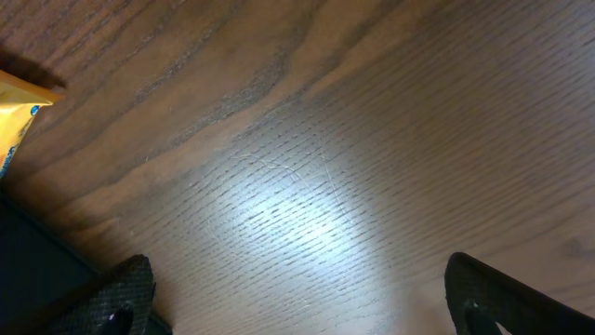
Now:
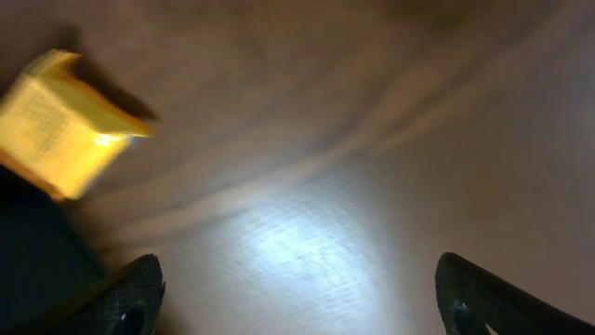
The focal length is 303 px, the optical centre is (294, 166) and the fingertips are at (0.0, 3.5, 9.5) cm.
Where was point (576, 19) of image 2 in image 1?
out of view
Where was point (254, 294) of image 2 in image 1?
[210, 261]
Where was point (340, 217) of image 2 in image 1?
[283, 170]
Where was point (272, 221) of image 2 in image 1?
[213, 183]
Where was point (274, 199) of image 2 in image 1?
[210, 159]
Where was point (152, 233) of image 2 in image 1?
[93, 212]
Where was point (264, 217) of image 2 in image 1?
[203, 179]
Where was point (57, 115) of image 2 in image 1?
out of view
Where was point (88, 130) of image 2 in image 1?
out of view
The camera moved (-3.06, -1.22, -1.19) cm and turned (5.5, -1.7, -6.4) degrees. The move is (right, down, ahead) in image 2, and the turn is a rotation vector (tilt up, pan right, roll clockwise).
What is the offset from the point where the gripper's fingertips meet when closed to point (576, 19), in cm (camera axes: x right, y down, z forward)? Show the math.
Same point in image 1: out of view, so can't triangulate
Depth by eye: about 14.2 cm
Right of the camera = (x - centre x) * depth / focal length = (576 - 294) * 14.2 / 303 = 13.2 cm
Down from the camera = (y - centre y) * depth / focal length = (19 - 166) * 14.2 / 303 = -6.9 cm
From the fingertips = (right, down, depth) - fingertips = (13.2, -6.9, 14.2) - (0.0, 3.5, 9.5) = (13.2, -10.4, 4.7) cm
Would closing now pinch that exact spot? no
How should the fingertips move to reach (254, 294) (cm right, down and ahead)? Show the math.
Same point in image 1: (210, 261)
Lens distortion: small
Corrected for the turn = (210, 261) rotated by (-5.5, 1.7, 6.4) degrees = (205, 283)
Disparity in x = 205 - 254 = -49 px
Pixels from centre = 205 - 294 = -89 px
Depth = (focal length * move right - pixels from centre * move ahead) / disparity = (303 * (-3.06) - (-89) * (-1.19)) / (-49) = (-927.18 - 105.91) / (-49) = -1033.09 / (-49) = 21.1 cm
Right of the camera = (x - centre x) * depth / focal length = (254 - 294) * 21.1 / 303 = -2.8 cm
Down from the camera = (y - centre y) * depth / focal length = (294 - 166) * 21.1 / 303 = 8.9 cm
From the fingertips = (right, down, depth) - fingertips = (-2.8, 8.9, 21.1) - (0.0, 3.5, 9.5) = (-2.8, 5.4, 11.6) cm
Would closing now pinch that exact spot? no
